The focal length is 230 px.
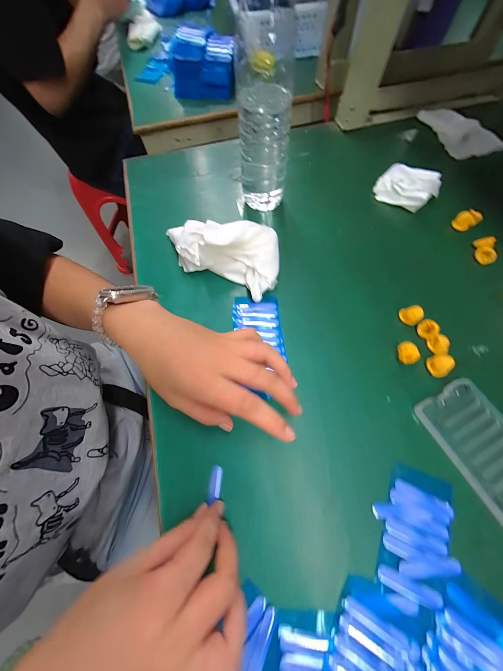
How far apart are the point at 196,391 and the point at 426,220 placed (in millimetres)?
419

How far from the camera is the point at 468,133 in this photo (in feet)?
1.371

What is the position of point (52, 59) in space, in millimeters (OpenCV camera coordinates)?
(-438, -608, 502)

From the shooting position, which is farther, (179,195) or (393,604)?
(179,195)

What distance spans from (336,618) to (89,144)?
106.8cm

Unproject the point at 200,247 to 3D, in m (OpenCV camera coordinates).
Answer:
(-0.064, -0.111, 0.288)

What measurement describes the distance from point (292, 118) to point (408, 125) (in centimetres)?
24.2

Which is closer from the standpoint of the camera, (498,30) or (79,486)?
(79,486)

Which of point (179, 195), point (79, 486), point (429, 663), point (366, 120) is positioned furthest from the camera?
point (366, 120)

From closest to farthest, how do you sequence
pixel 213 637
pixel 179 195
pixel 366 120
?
pixel 213 637 < pixel 179 195 < pixel 366 120

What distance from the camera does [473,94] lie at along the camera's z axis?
0.464 m

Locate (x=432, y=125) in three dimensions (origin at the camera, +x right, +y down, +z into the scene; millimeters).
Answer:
(356, -411, 447)

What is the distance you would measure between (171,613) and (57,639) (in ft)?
0.221

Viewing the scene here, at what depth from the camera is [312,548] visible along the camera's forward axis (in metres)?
0.198

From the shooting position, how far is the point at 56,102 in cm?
57.2

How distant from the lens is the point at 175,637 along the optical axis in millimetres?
135

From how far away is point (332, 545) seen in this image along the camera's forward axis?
7.85 inches

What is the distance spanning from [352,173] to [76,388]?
1.700ft

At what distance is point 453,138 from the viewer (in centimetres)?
42.1

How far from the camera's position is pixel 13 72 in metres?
0.519

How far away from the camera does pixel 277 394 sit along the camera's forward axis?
0.625 feet

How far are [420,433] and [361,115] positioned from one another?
0.548 metres

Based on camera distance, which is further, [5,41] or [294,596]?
[5,41]
